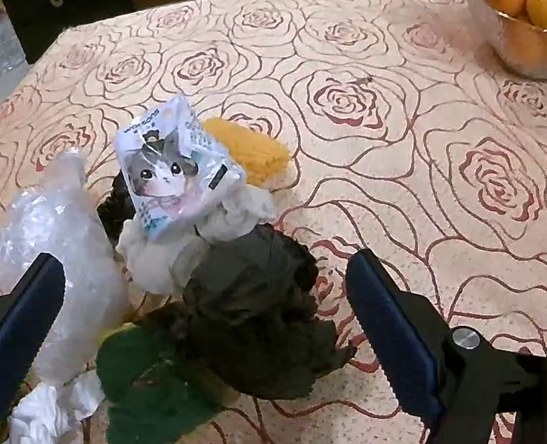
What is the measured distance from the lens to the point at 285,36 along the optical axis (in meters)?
0.425

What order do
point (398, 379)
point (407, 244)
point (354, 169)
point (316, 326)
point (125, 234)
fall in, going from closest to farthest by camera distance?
point (398, 379)
point (316, 326)
point (125, 234)
point (407, 244)
point (354, 169)

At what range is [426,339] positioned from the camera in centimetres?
8.0

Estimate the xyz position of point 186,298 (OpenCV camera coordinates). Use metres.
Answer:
(-0.035, 0.032, 0.161)

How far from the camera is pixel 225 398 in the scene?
0.581 ft

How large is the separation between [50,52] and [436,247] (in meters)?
0.578

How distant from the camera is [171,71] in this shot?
1.304ft

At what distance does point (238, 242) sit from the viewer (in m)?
0.166

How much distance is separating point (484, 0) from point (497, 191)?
193 mm

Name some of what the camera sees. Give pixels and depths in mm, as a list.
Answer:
- dark wrapper (261, 330): 153 mm

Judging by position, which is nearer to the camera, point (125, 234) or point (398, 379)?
point (398, 379)

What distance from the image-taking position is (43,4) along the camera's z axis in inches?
43.95

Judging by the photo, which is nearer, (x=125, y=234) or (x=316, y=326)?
(x=316, y=326)

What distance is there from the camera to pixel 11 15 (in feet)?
3.688

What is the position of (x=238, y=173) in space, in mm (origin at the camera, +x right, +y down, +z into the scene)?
(-17, -23, 191)

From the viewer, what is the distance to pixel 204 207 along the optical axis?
0.611 feet

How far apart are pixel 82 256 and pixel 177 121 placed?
8.5cm

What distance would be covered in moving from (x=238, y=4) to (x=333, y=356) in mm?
509
